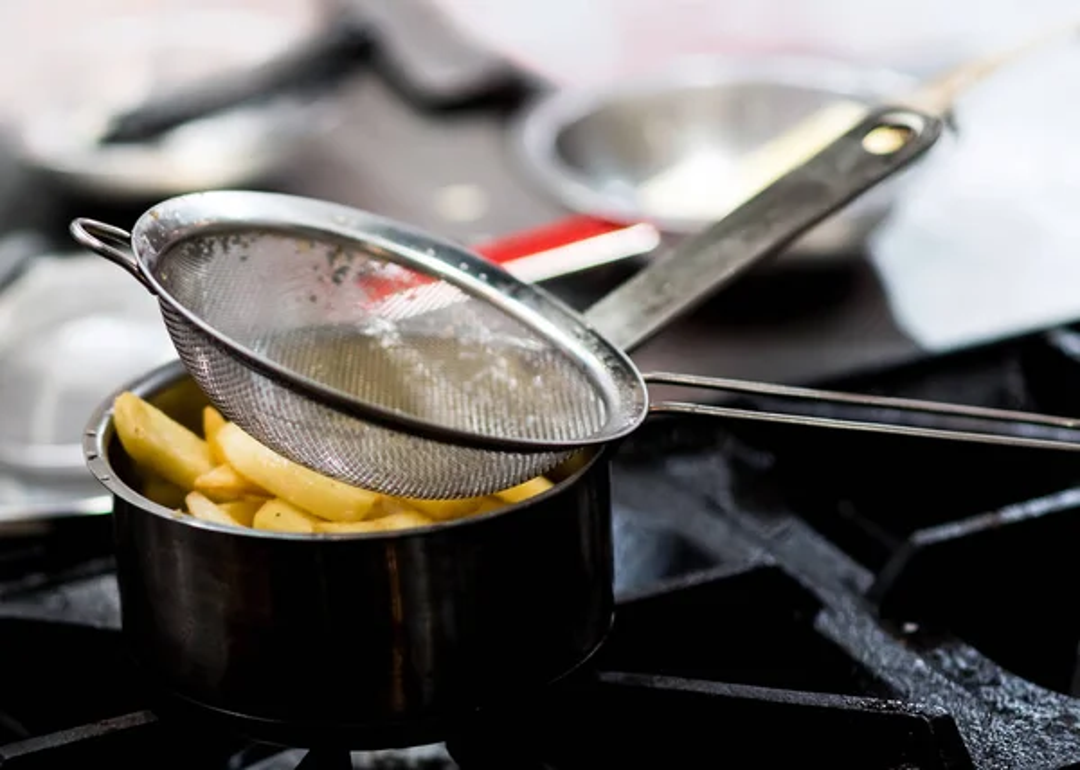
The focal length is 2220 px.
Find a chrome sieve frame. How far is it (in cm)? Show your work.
Pixel: (402, 250)
Edge pixels: (72, 223), (645, 396)
Apparent size = √((645 − 72)² + (396 − 223)²) = 599 px
Real size ≈ 19.2 cm
Depth = focal length × real size ÷ apparent size = 2220 × 19.2 ÷ 599 = 71.2 cm
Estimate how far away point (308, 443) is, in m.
0.654
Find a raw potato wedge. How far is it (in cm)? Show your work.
Pixel: (294, 479)
Edge pixels: (218, 441), (368, 517)
Apparent size = √((368 − 218)² + (517 − 441)²) = 168 px
Real size ≈ 5.0 cm
Depth = focal length × real size ÷ apparent size = 2220 × 5.0 ÷ 168 = 66.1 cm
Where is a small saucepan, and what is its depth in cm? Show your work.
Pixel: (355, 603)
Edge pixels: (121, 589), (611, 617)
Apparent size = √((611 − 121)² + (617 − 589)²) = 491 px
Real size ≈ 14.0 cm
Depth = focal length × real size ÷ apparent size = 2220 × 14.0 ÷ 491 = 63.3 cm
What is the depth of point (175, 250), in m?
0.676
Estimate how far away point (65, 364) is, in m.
0.967
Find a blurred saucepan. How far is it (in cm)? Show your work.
Pixel: (704, 143)
Edge pixels: (517, 150), (913, 85)
Apparent size = √((913 − 517)² + (150 − 85)²) = 401 px
Real size ≈ 21.8 cm
Depth = focal length × real size ÷ apparent size = 2220 × 21.8 ÷ 401 = 120.7 cm
